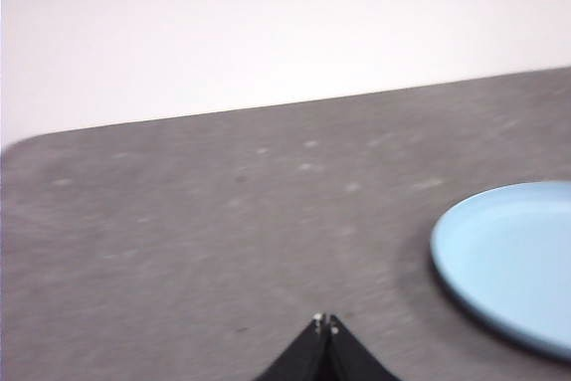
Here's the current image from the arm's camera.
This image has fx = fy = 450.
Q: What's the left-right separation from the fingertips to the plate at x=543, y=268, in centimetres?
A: 15.7 cm to the right
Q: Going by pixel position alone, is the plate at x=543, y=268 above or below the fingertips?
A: above
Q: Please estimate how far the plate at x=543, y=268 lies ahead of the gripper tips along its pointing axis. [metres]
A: approx. 0.196 m
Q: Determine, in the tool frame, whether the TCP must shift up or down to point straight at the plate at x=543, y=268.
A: down
